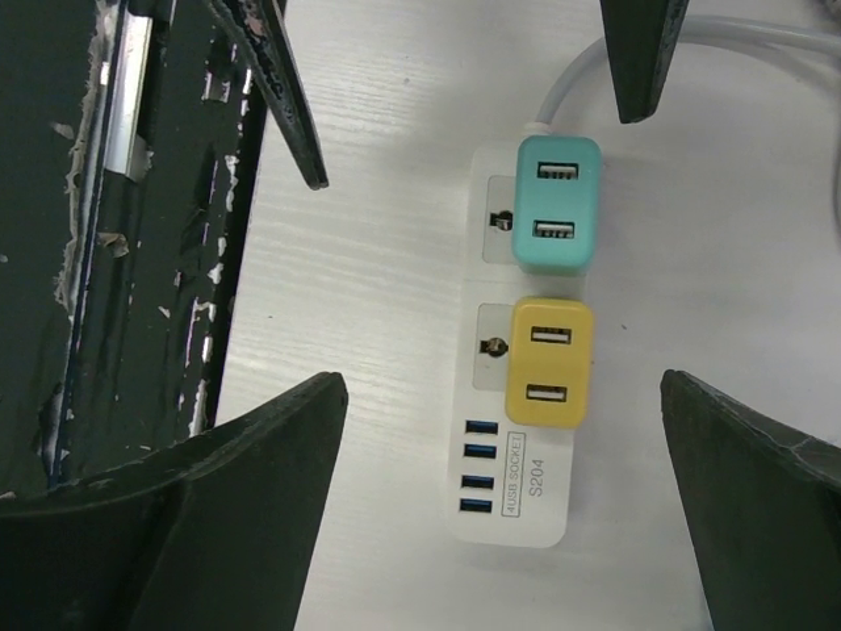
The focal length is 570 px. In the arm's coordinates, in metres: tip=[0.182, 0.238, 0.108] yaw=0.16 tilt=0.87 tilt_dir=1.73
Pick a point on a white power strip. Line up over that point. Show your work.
White power strip: at (526, 469)
Spot straight below the gripper: (501, 358)
Offset right in the image ~ 0.009 m
Offset up in the image ~ -0.044 m
Image right, in the arm's axes = (cos(yaw), sin(yaw)) = (cos(0.16), sin(0.16)) = (0.987, 0.159)
Image up, in the arm's axes = (-sin(yaw), cos(yaw)) = (-0.159, 0.987)
Move = offset right * image right + offset up * image up = 0.009 * (0.987, 0.159) + (-0.044) * (-0.159, 0.987) = (0.016, -0.042) m
Goal = tip + move = (0.182, 0.238) + (0.016, -0.042) = (0.198, 0.196) m
Distance to move = sqrt(0.016**2 + (-0.042)**2) = 0.045 m
Lined up before moving (within 0.02 m)? 0.045 >= 0.02, so no
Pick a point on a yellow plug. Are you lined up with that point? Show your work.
Yellow plug: at (552, 322)
Spot straight below the gripper: (501, 358)
Offset right in the image ~ 0.016 m
Offset up in the image ~ 0.015 m
Image right, in the arm's axes = (cos(yaw), sin(yaw)) = (cos(0.16), sin(0.16)) = (0.987, 0.159)
Image up, in the arm's axes = (-sin(yaw), cos(yaw)) = (-0.159, 0.987)
Move = offset right * image right + offset up * image up = 0.016 * (0.987, 0.159) + 0.015 * (-0.159, 0.987) = (0.013, 0.017) m
Goal = tip + move = (0.182, 0.238) + (0.013, 0.017) = (0.195, 0.255) m
Distance to move = sqrt(0.013**2 + 0.017**2) = 0.021 m
Lined up (within 0.02 m)? 0.021 >= 0.02, so no
